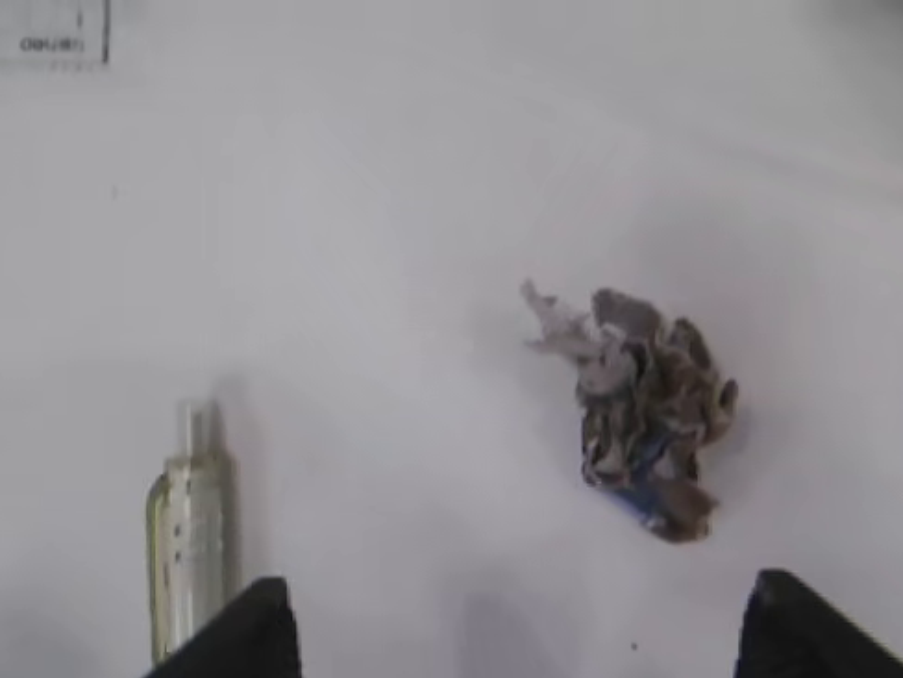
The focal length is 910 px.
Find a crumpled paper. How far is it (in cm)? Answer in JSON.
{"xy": [646, 406], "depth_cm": 15.8}
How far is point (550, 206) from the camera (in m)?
0.176
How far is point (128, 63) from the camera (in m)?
0.183
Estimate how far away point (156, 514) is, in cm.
17.8
